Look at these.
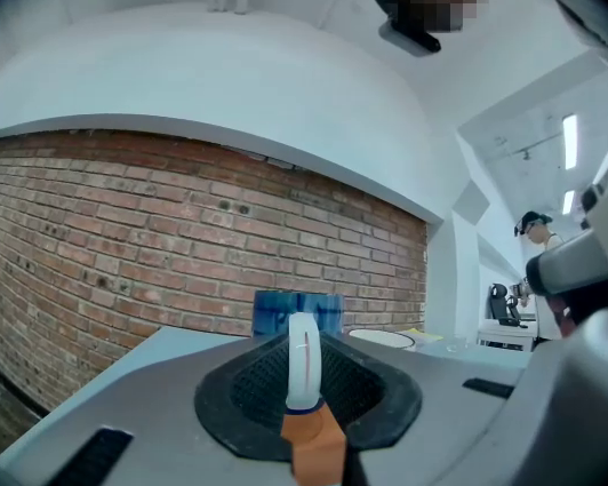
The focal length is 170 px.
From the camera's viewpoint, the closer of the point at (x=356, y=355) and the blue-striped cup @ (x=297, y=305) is the point at (x=356, y=355).
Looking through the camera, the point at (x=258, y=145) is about 22.2 inches away.
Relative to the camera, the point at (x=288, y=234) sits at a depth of 25.1 inches.
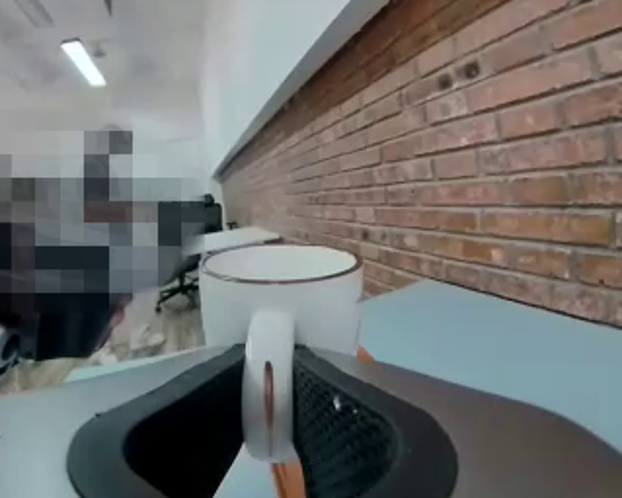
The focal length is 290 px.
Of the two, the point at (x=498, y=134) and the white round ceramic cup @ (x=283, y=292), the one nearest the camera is the white round ceramic cup @ (x=283, y=292).
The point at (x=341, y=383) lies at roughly 3.5 inches from the camera.
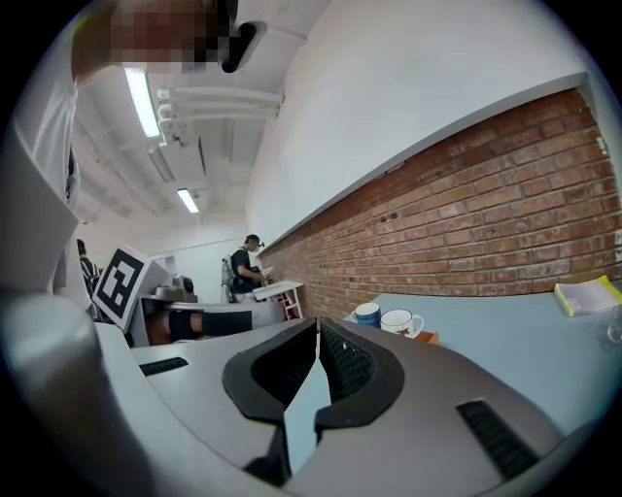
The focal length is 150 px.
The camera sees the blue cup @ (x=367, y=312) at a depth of 14.8 inches.
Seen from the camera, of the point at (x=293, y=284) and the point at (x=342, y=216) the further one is the point at (x=293, y=284).
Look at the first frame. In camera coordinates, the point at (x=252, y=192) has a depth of 24.2 inches.
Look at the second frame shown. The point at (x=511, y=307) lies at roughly 19.8 inches from the camera.
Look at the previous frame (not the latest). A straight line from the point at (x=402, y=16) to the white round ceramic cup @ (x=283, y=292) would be 29.3 inches long.
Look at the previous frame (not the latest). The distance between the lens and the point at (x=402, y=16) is 22.0 inches.
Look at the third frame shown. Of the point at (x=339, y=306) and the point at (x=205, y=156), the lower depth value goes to the point at (x=339, y=306).
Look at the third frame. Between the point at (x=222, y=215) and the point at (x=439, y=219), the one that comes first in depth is the point at (x=439, y=219).
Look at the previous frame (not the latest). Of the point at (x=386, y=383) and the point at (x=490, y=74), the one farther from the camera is the point at (x=490, y=74).
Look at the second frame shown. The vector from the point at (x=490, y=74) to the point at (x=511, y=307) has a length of 16.4 inches.
